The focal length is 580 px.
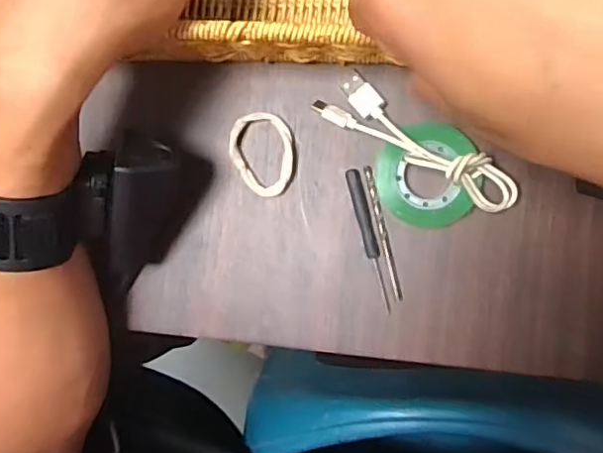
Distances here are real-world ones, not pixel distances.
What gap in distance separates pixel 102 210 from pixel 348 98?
137mm

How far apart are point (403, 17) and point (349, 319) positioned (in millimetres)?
190

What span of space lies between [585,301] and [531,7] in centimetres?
20.5

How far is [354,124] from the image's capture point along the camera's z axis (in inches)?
12.05

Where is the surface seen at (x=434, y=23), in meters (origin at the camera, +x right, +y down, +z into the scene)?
(0.037, -0.057, 0.159)

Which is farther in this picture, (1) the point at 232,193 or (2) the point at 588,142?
(1) the point at 232,193

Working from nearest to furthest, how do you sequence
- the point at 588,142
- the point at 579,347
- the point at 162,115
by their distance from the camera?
the point at 588,142, the point at 579,347, the point at 162,115

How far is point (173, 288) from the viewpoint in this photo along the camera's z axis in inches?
13.06

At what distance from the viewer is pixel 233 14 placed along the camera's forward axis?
0.316 m

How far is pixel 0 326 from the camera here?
275 millimetres

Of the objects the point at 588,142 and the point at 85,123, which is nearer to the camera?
the point at 588,142

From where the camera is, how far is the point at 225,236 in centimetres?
32.8

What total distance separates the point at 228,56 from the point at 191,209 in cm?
8.9

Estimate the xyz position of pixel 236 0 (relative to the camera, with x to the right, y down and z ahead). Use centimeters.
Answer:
(-3.6, -12.4, 31.5)

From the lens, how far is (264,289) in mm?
325

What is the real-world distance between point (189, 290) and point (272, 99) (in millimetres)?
116

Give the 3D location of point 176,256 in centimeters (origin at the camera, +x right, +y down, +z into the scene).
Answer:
(-7.0, 1.7, 33.4)

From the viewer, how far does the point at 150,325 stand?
1.099 feet

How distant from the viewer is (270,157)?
0.322 m

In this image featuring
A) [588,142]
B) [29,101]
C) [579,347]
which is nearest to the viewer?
[588,142]

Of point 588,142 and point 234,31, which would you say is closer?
point 588,142

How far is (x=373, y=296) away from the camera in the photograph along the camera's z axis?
317 millimetres

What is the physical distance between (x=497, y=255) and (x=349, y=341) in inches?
3.62
